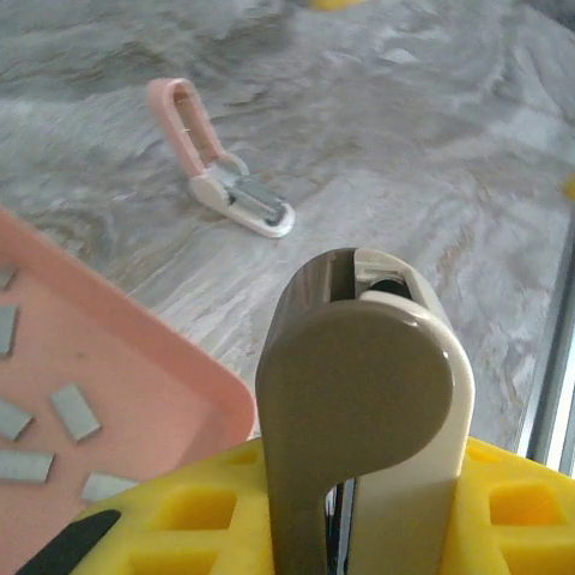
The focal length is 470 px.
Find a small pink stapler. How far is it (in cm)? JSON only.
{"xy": [222, 185], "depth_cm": 28.6}
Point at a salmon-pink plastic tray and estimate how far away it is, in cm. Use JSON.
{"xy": [169, 407], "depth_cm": 23.8}
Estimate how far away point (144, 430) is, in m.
0.23
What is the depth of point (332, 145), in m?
0.36
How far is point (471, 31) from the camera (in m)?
0.49
